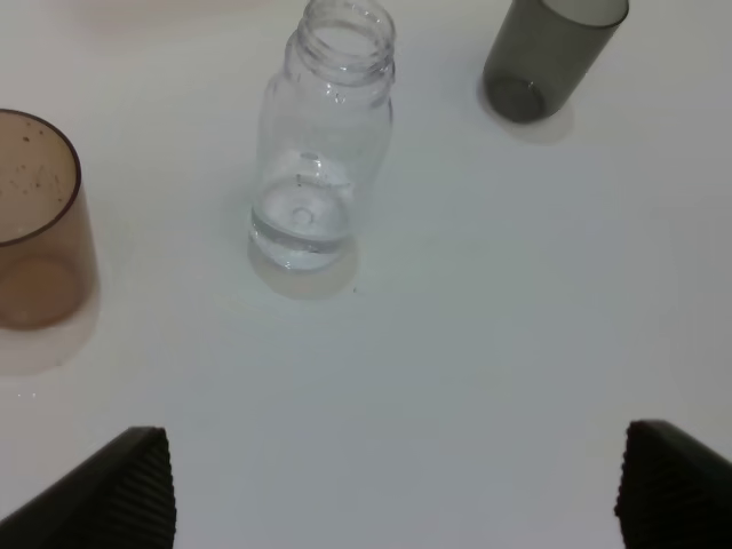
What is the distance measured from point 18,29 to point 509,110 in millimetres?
314

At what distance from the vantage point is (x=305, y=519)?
1.040ft

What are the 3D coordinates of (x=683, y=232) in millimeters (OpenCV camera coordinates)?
(207, -30, 466)

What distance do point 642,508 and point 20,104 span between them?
0.40 meters

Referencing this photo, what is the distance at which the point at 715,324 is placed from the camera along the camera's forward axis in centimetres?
43.3

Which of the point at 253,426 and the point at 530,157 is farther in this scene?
the point at 530,157

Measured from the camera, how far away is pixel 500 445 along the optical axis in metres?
0.36

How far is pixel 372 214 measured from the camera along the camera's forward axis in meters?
0.41

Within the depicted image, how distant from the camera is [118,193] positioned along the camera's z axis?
38.0cm

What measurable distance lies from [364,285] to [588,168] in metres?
0.19

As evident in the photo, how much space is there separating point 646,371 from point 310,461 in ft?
0.67

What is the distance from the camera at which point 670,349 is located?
41.5 cm

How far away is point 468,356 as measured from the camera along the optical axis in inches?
14.93

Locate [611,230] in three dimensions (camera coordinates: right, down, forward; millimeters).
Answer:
(155, -31, 451)

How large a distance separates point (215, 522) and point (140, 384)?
0.242 feet

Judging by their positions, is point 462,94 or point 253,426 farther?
point 462,94

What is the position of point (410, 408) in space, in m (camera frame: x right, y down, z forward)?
(0.019, 0.067, 0.356)

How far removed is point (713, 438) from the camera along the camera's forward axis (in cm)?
39.1

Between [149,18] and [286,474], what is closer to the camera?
[286,474]

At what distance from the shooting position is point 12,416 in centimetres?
31.1

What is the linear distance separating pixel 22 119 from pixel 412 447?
228 millimetres
